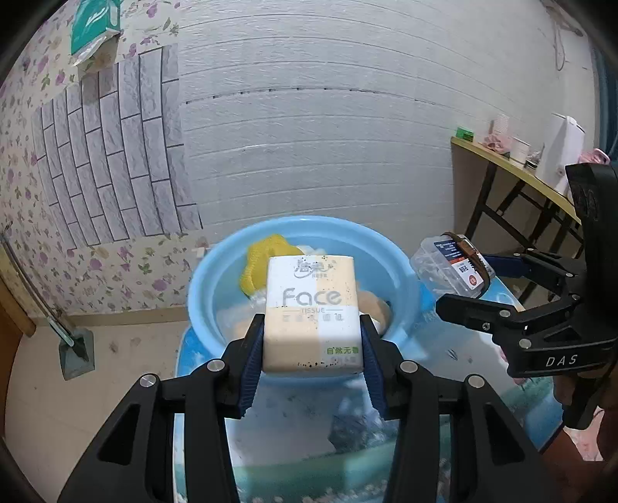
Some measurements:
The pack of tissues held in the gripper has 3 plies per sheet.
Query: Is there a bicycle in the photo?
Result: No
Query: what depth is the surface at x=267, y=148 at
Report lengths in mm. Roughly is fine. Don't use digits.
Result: Five hundred ninety-two millimetres
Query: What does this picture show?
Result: A gripper's black jaws hold a pack of tissues in front of a blue basin on a covered table, while another black gripper at the right holds a clear container in a room with brick-patterned and floral walls.
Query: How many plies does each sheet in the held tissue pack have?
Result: 3 plies
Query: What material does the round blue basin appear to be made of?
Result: Plastic
